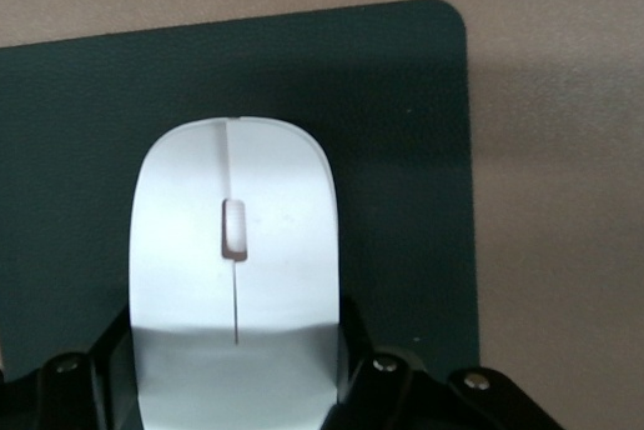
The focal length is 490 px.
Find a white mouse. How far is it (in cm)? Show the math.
Position in the image: (234, 231)
Endpoints: (130, 282), (337, 282)
Size in the image = 337 - 130 = 207 px
Actual size ~ 5.8 cm
Depth = focal length * actual size / size in the image = 490 * 5.8 / 207 = 13.7 cm
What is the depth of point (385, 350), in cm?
12.3
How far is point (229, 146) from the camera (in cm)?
13.6
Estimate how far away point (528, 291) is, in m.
0.154
